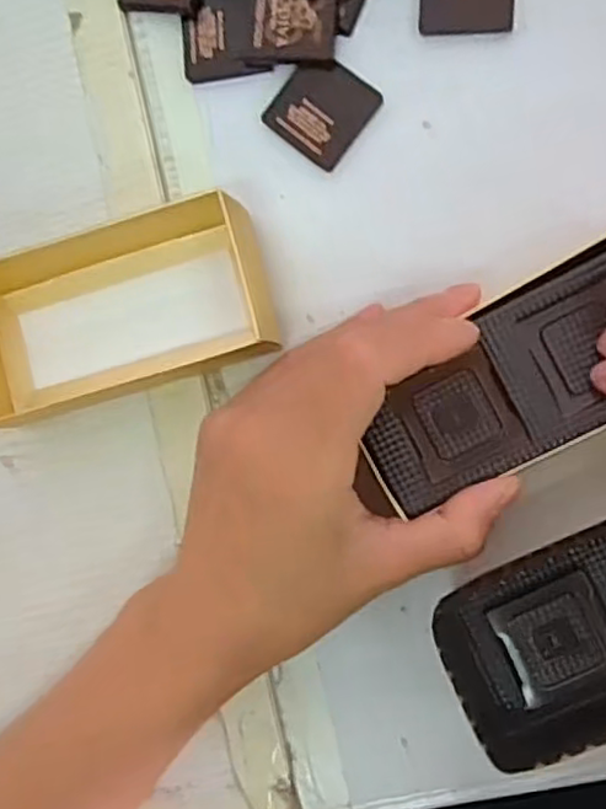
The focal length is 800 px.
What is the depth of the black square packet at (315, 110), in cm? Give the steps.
Edges: (352, 71), (295, 150)
True size: about 3.6 cm
Apparent size = sqrt((352 - 295)^2 + (150 - 71)^2) = 97 px
Depth = focal length * true size / apparent size = 800 * 3.6 / 97 = 29.7 cm
